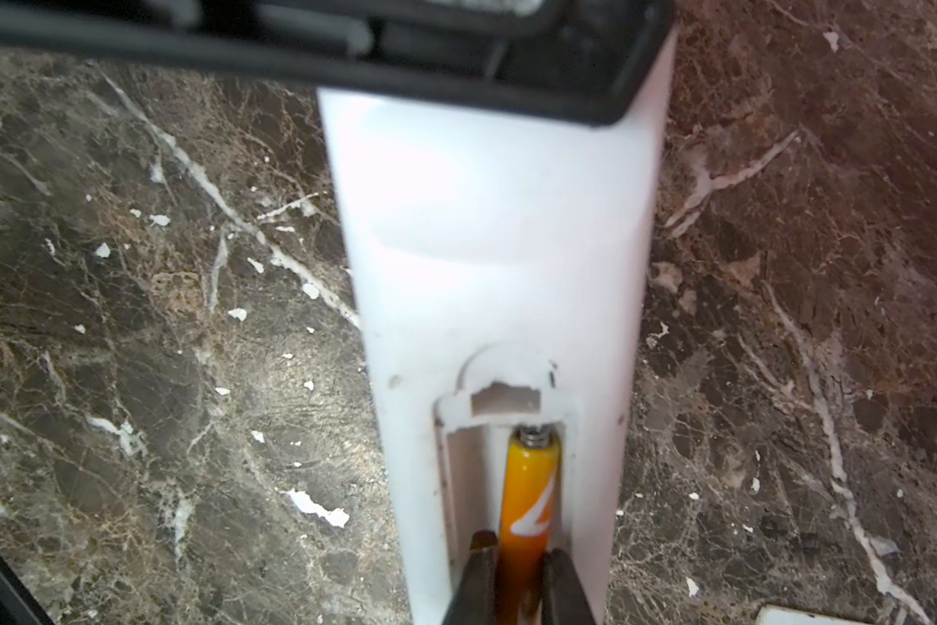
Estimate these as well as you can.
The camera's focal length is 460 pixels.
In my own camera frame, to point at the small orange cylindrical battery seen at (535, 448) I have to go up.
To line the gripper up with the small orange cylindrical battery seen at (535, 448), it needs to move 0.5 cm right.
